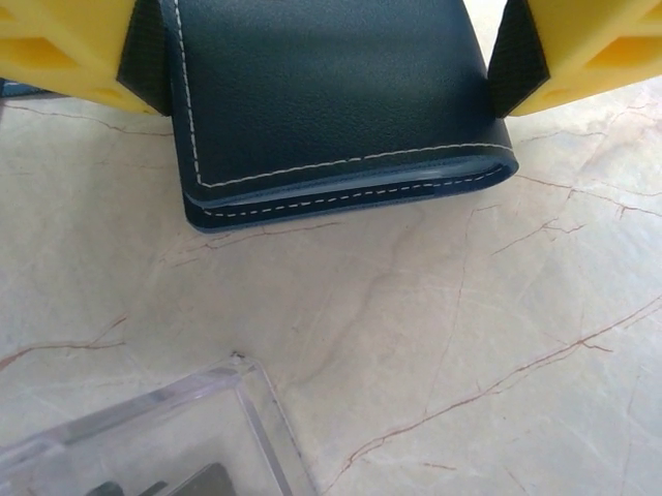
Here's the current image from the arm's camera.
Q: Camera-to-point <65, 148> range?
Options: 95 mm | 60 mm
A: 95 mm
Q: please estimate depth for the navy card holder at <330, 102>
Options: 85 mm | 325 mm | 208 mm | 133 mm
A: 85 mm
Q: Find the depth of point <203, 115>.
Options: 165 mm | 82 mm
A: 82 mm
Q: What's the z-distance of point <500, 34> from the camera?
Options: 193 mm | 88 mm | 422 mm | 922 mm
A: 88 mm
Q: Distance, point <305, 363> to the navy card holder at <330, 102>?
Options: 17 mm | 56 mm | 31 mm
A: 56 mm
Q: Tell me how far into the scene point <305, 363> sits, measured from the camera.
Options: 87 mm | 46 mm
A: 87 mm
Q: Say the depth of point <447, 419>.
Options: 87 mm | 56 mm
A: 87 mm
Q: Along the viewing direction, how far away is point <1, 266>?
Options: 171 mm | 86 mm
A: 86 mm
